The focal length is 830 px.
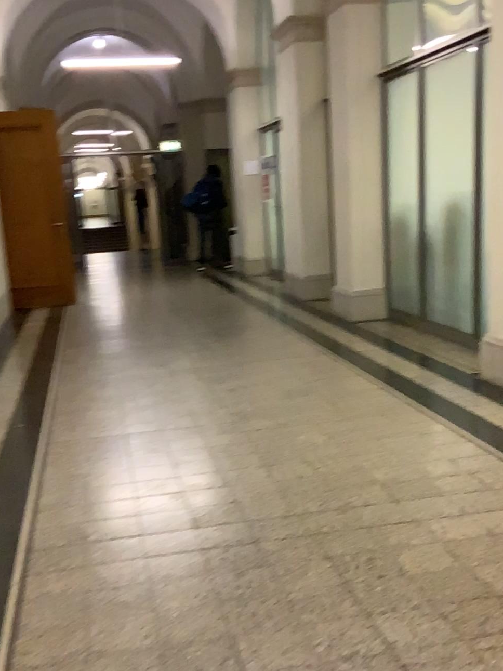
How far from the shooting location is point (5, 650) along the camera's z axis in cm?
228

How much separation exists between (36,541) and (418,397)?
2.47 metres

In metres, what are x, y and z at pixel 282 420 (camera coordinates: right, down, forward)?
(0.16, 0.46, 4.44)

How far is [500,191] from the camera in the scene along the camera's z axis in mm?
4921

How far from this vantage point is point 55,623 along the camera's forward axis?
7.93 feet

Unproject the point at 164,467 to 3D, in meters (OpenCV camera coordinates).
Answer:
(-0.40, 0.61, 3.78)

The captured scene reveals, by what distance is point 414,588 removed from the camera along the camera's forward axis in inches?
99.5

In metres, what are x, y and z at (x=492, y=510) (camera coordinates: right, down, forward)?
(0.90, 0.66, 3.08)

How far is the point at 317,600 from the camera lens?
249cm

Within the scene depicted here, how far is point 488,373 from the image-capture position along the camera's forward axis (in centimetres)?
499

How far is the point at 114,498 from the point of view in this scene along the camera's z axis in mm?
3414

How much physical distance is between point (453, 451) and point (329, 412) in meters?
0.92

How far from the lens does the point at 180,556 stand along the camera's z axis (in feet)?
9.30

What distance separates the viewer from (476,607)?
2.38 meters
